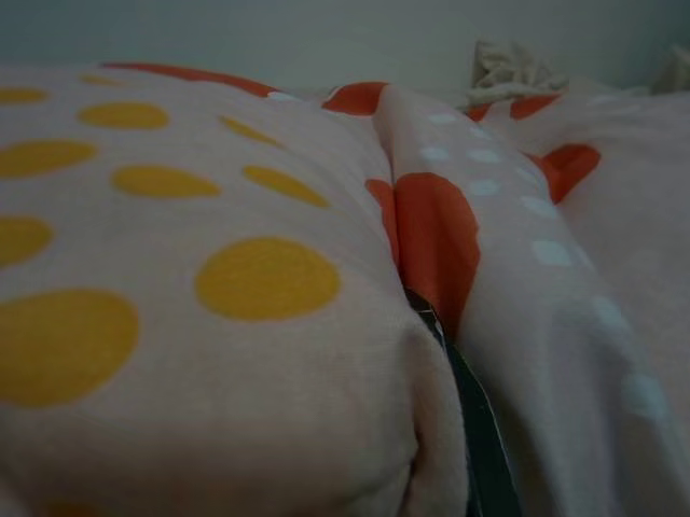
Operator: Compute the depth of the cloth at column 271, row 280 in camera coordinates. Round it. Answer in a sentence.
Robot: The cloth at column 271, row 280 is at a depth of 6 cm.
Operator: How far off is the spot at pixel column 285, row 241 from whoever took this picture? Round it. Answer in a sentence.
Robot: The range from the camera to the spot at pixel column 285, row 241 is 6 cm.
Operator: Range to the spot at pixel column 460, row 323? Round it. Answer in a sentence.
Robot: The range from the camera to the spot at pixel column 460, row 323 is 8 cm.
